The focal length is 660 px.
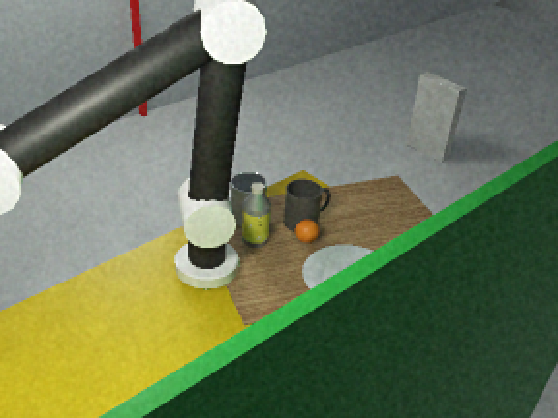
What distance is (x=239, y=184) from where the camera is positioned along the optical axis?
1.672 meters

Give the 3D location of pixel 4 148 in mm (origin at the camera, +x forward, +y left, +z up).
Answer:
(1075, 442, 98)

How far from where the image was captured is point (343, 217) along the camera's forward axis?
5.593ft

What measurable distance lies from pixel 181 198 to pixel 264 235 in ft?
0.815

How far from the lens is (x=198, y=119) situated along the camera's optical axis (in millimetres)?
1270

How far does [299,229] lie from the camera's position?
158.2 centimetres

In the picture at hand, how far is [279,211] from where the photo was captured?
1.709 m

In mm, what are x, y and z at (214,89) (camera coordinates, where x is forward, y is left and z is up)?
(1222, 117, 213)

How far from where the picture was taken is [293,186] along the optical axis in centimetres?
165.4

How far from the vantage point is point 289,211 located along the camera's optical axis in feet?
5.315

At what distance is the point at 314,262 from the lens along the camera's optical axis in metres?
1.534

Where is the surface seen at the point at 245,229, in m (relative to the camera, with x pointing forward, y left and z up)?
(1.567, 0.080, -0.048)

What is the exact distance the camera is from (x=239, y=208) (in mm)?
1623
